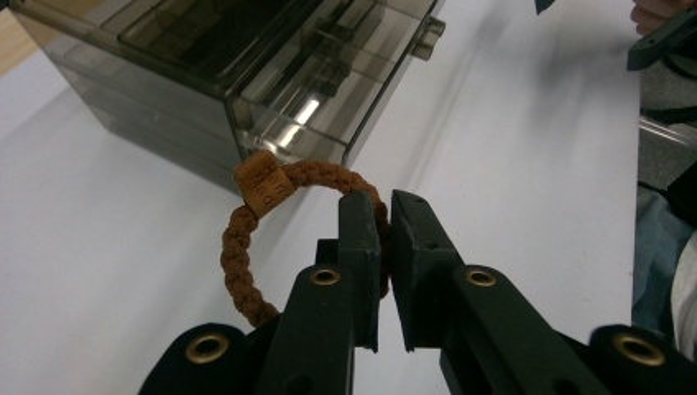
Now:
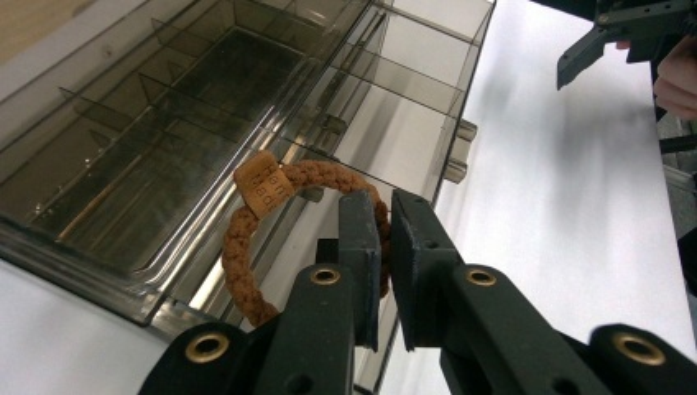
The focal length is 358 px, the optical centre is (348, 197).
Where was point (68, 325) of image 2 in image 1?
[155, 170]
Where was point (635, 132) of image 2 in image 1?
[618, 63]
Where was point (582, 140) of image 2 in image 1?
[566, 67]
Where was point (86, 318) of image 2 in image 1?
[166, 167]
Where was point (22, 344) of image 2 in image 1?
[128, 178]
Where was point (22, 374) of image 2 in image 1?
[130, 195]
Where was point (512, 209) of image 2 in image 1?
[491, 117]
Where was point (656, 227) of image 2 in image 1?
[620, 138]
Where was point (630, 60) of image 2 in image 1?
out of view
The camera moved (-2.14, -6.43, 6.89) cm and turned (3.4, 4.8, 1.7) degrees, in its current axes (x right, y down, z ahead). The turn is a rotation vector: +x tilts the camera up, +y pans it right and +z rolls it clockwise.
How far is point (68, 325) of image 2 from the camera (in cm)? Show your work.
Match in image 1: (155, 170)
Lens distortion: small
Without the rotation = (155, 170) rotated by (-3.4, -4.8, -1.7) degrees = (114, 197)
Parallax in y = 197 - 325 = -128 px
Pixels from centre = 197 - 197 = 0 px
Depth = (focal length * move down - pixels from centre * move ahead) / parallax = (358 * (-6.43) - 0 * 6.89) / (-128) = (-2301.94 - 0) / (-128) = -2301.94 / (-128) = 18.0 cm
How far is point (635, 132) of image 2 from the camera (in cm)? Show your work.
Match in image 1: (618, 63)
Lens distortion: small
Without the rotation = (618, 63) rotated by (-3.4, -4.8, -1.7) degrees = (566, 86)
Parallax in x = 566 - 635 = -69 px
Pixels from centre = 566 - 348 = 218 px
Depth = (focal length * move right - pixels from centre * move ahead) / parallax = (358 * (-2.14) - 218 * 6.89) / (-69) = (-766.12 - 1502.02) / (-69) = -2268.14 / (-69) = 32.9 cm
